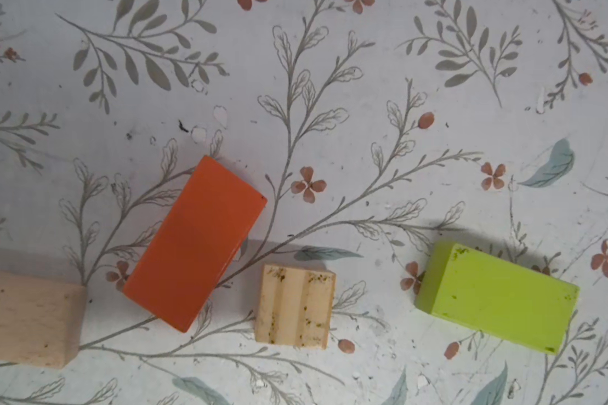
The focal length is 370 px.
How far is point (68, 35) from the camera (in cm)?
14.8
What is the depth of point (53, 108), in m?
0.15
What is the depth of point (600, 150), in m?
0.17
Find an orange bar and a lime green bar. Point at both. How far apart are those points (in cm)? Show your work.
Orange bar: at (213, 215), depth ≈ 14.4 cm
Lime green bar: at (483, 292), depth ≈ 15.4 cm
Gap across the image ≈ 11.5 cm
Depth gap = 15.4 − 14.4 = 1.0 cm
Straight-line distance = √(gap across the image² + depth gap²) = √(11.5² + 1.0²) = 11.5 cm
